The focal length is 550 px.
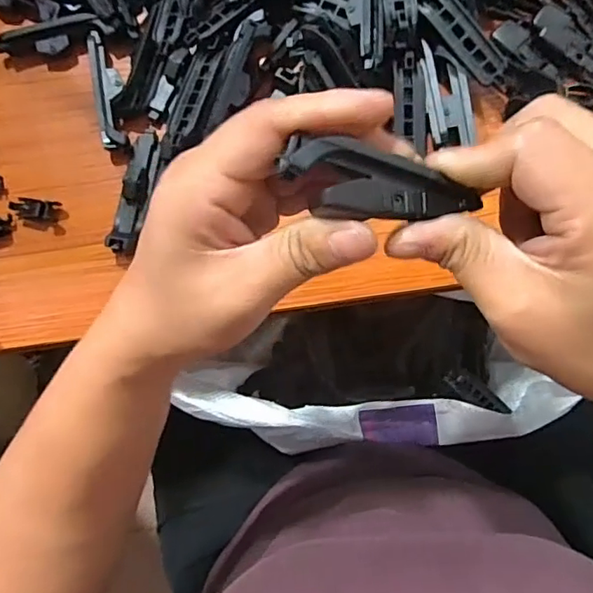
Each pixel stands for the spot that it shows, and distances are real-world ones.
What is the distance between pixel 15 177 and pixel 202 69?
5.21 inches

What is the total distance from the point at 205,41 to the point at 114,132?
75 mm

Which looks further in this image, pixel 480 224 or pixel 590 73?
pixel 590 73

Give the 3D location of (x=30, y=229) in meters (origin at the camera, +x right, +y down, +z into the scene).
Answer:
(-0.160, -0.041, 0.331)

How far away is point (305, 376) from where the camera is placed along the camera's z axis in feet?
1.477

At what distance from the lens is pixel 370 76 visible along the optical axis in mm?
311

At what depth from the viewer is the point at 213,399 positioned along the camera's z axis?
1.286 feet

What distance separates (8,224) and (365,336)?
0.850 ft

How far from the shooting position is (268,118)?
0.554 feet

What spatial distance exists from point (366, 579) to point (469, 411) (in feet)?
0.494

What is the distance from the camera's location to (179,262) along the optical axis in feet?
0.599

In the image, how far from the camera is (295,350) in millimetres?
454

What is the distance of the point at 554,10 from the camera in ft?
1.033

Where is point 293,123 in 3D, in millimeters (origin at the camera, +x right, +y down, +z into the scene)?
(-1, -54, 168)

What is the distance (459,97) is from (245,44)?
4.93 inches

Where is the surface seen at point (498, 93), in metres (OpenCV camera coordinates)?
(0.121, -0.122, 0.324)

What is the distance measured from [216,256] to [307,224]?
33 millimetres

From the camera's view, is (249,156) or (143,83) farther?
(143,83)

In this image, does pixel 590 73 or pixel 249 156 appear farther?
pixel 590 73

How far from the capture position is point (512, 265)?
0.176 meters

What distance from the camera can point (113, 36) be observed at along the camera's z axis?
1.091 feet
